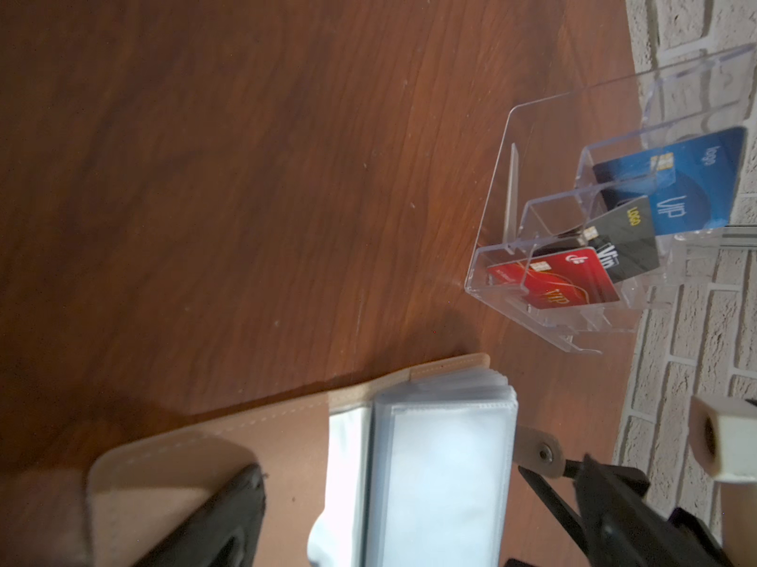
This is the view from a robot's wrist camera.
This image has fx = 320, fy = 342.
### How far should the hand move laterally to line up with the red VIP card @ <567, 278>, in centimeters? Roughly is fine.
Right 8 cm.

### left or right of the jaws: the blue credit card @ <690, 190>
Right.

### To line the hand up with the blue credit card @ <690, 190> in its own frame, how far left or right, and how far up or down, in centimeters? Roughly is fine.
Right 13 cm, then up 6 cm.

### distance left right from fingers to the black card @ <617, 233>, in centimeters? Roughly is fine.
Right 9 cm.

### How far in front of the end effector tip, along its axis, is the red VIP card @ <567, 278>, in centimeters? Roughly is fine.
9 cm.

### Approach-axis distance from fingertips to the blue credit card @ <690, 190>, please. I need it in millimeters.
94 mm.

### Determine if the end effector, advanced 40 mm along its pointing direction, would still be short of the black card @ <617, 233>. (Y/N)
Y.

